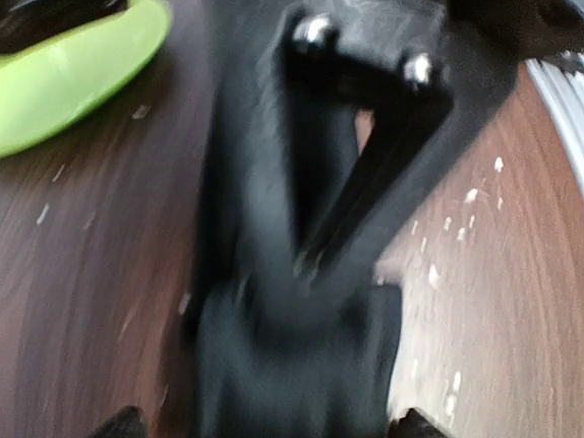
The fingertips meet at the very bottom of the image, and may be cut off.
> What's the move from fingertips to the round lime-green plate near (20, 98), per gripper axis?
Left by 0.152 metres / up by 0.108 metres / forward by 0.116 metres
